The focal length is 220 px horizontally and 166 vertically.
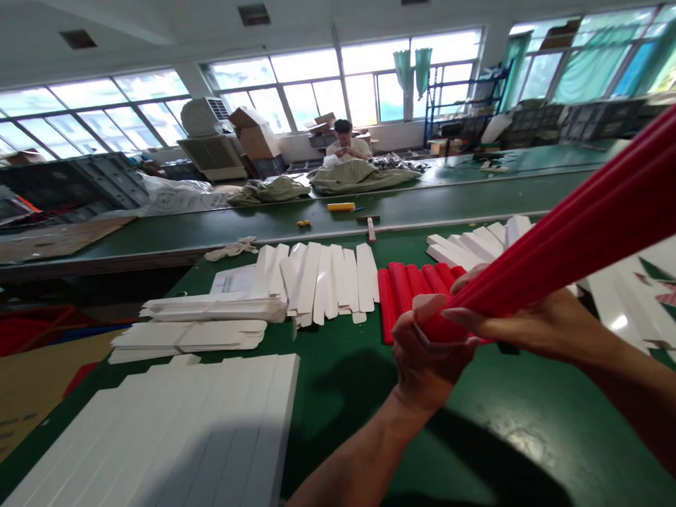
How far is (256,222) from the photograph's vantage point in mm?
1635

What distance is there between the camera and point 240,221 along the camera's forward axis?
5.359 ft

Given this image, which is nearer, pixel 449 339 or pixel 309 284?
pixel 449 339

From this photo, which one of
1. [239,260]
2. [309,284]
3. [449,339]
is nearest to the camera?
[449,339]

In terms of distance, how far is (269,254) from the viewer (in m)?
0.955

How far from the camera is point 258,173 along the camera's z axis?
18.721 ft

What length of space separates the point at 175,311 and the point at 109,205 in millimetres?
3004

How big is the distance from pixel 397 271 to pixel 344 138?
2.259 meters

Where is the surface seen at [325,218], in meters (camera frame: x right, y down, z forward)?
(-0.072, -0.295, 1.383)

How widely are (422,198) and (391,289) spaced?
116.1 cm

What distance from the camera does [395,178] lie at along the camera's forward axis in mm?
1651

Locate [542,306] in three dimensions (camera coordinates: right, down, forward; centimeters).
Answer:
(14.6, 5.0, 14.0)

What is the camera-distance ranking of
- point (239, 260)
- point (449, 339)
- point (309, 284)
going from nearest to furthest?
point (449, 339), point (309, 284), point (239, 260)

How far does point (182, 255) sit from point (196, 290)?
1.587 feet

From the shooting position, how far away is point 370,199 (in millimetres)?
1512

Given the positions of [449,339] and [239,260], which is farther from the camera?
[239,260]

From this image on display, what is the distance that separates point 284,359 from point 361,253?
0.509m

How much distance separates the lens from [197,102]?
450.0 centimetres

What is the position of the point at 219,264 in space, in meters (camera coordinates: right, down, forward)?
(-0.520, 0.061, 1.035)

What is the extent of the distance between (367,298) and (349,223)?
759mm

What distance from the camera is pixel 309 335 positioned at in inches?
24.59

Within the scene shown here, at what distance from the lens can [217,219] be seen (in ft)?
5.468
